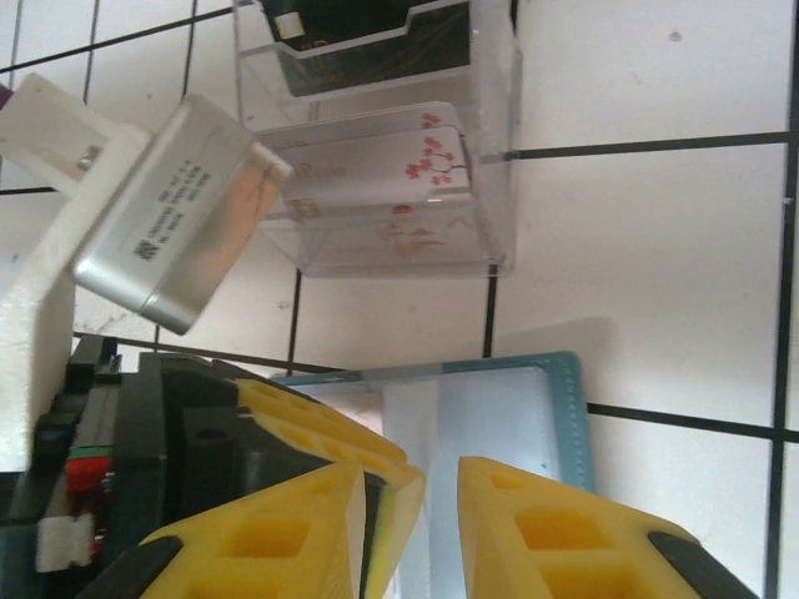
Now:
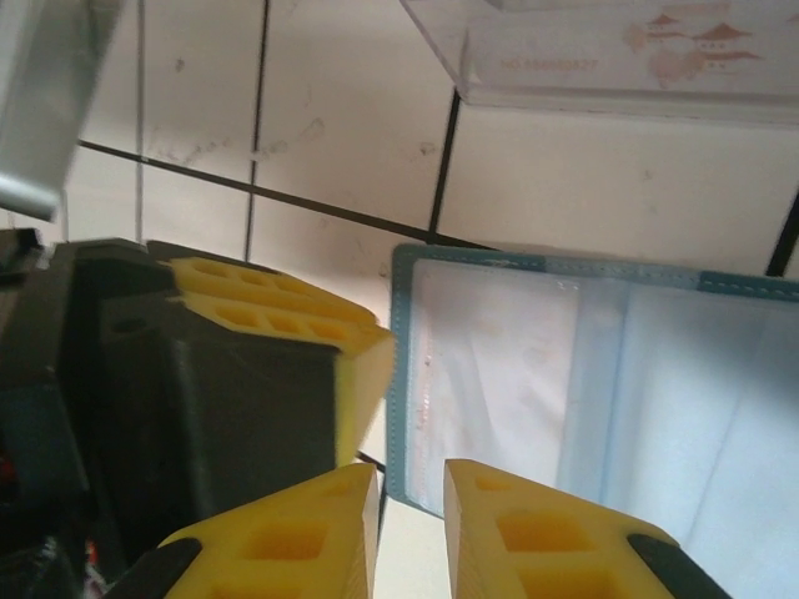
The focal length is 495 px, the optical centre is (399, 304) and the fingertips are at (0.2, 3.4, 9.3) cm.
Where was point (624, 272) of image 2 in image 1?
[408, 371]
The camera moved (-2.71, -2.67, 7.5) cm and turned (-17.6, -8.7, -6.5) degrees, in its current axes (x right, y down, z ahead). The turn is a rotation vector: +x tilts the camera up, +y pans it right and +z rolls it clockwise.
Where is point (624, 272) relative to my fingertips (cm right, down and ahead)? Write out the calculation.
Same point in image 1: (408, 371)
Lens distortion: small
Without the rotation = (408, 371) rotated by (17.6, 8.7, 6.5) degrees = (486, 223)
Disparity in x = 486 - 624 = -138 px
Pixels from centre = 486 - 399 = 87 px
Depth = (focal length * move right - pixels from centre * move ahead) / disparity = (495 * (-2.71) - 87 * 7.5) / (-138) = (-1341.45 - 652.5) / (-138) = -1993.95 / (-138) = 14.4 cm
Right of the camera = (x - centre x) * depth / focal length = (624 - 399) * 14.4 / 495 = 6.5 cm
Down from the camera = (y - centre y) * depth / focal length = (272 - 304) * 14.4 / 495 = -0.9 cm
Offset = (right, down, depth) - fingertips = (6.5, -0.9, 14.4) - (0.2, 3.4, 9.3) = (6.3, -4.3, 5.1) cm
Between the fingers? no
